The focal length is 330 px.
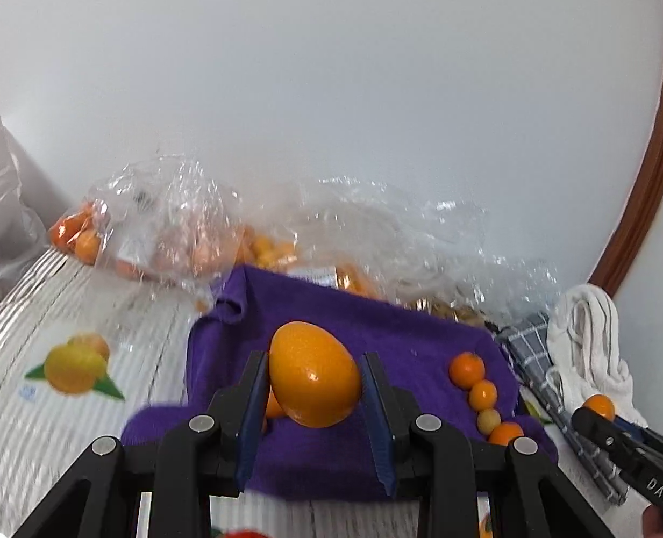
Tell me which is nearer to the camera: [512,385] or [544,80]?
[512,385]

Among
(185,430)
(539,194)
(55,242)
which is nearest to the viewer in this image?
(185,430)

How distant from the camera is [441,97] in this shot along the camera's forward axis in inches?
15.07

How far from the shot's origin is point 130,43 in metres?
0.292

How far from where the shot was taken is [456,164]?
43.3 centimetres

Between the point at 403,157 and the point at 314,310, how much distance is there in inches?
9.37

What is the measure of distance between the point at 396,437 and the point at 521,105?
50.9cm

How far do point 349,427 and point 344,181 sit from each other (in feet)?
0.924

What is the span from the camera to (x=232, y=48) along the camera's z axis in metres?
0.323

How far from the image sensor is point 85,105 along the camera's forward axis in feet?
1.046

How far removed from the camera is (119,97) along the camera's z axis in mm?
326

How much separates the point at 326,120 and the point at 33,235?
44.2 centimetres

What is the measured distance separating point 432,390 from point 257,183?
12.71 inches

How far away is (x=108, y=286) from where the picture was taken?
274mm

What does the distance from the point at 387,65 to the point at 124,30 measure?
0.347 m

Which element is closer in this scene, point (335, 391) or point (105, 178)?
point (335, 391)

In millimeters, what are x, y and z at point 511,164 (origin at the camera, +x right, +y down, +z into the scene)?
(279, -161, 440)

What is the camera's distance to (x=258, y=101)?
0.364 meters

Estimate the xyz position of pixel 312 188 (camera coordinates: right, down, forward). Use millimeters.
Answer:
(-22, -97, 394)

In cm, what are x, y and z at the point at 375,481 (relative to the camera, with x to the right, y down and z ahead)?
(3.1, 14.0, 18.4)

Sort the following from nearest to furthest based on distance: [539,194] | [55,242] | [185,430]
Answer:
[185,430]
[55,242]
[539,194]

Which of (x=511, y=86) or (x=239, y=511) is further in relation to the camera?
(x=511, y=86)

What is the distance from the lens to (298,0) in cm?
30.2
